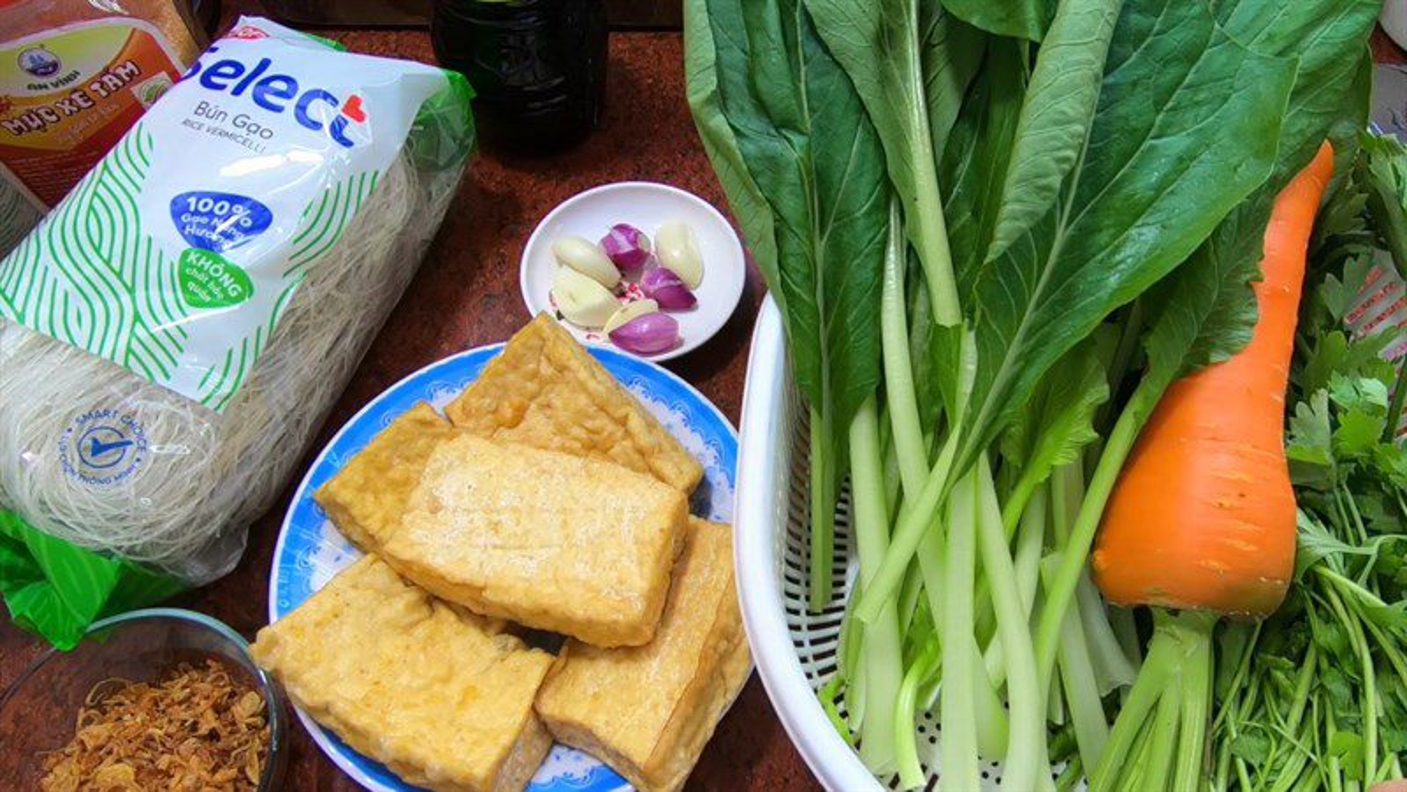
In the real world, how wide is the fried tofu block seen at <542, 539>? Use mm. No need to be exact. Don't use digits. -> sixty-four millimetres
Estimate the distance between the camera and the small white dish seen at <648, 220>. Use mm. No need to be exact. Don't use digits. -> seven hundred nineteen millimetres
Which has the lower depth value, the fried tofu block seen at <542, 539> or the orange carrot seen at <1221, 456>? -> the orange carrot
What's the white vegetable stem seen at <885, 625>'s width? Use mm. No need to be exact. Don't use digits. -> twelve millimetres
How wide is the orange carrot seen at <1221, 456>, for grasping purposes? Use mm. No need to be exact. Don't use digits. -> fifty millimetres
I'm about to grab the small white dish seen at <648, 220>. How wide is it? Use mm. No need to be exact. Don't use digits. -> ninety-eight millimetres
